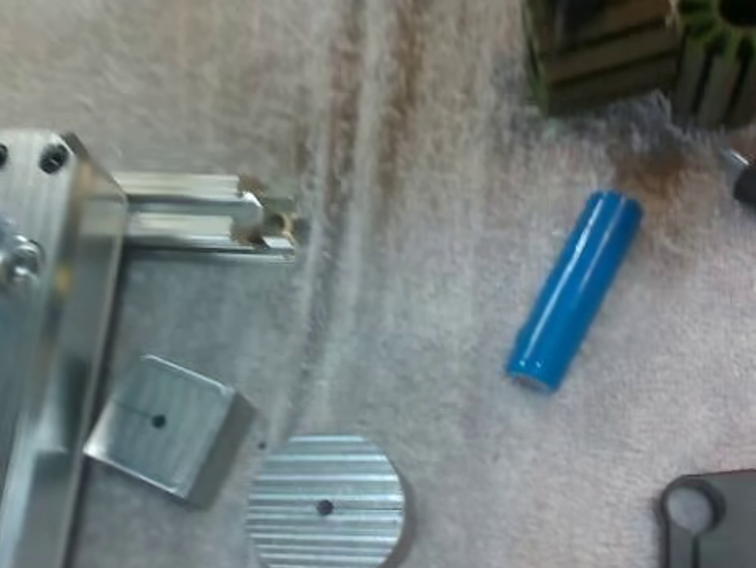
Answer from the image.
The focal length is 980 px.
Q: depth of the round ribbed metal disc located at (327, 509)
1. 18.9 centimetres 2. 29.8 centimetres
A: 2
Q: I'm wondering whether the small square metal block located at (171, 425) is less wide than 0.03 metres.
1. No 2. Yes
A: 1
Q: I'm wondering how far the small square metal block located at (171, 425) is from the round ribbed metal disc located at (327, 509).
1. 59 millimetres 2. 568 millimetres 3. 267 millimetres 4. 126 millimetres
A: 1
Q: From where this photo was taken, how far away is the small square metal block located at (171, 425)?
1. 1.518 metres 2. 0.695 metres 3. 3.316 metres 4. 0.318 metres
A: 4
